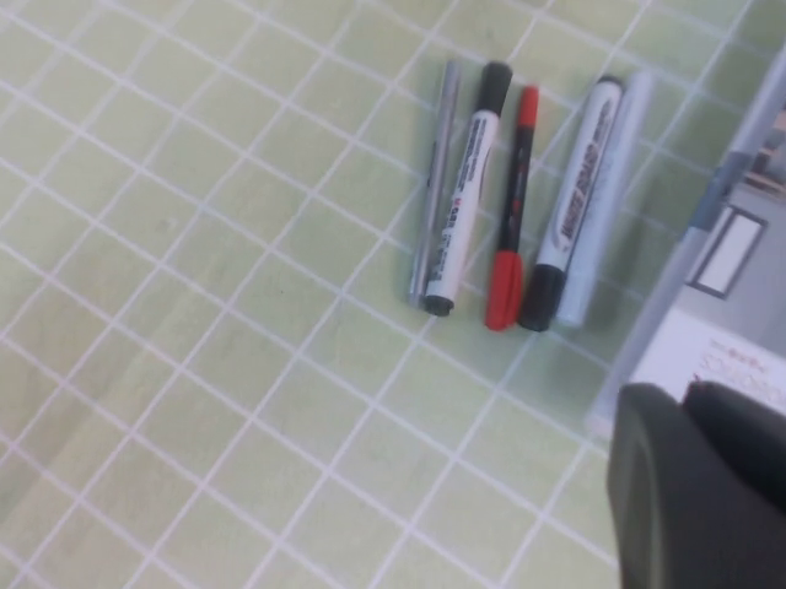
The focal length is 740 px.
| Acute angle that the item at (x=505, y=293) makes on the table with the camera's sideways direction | 79° |
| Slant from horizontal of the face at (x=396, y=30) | 0° |
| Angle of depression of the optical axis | 70° |
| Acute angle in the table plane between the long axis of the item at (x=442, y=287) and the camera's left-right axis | 75° |
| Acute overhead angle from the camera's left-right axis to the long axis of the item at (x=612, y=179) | 71° |
